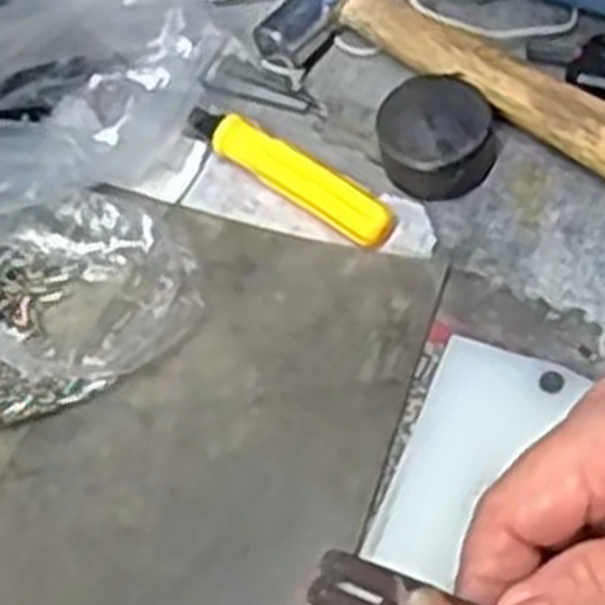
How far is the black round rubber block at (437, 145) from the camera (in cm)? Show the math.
Edge pixels: (437, 74), (437, 201)
Actual span parallel to the image plane ≈ 4.3 cm
Apparent span = 201 − 74 = 127 px
Focal length ≈ 1250 px
Distance = focal length × actual span ÷ apparent span = 1250 × 4.3 ÷ 127 = 42.3 cm
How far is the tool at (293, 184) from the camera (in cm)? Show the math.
Edge pixels: (194, 109), (389, 236)
Actual span parallel to the image plane ≈ 7.9 cm
Apparent span = √((389 − 194)² + (236 − 109)²) = 233 px
Distance = focal length × actual span ÷ apparent span = 1250 × 7.9 ÷ 233 = 42.4 cm
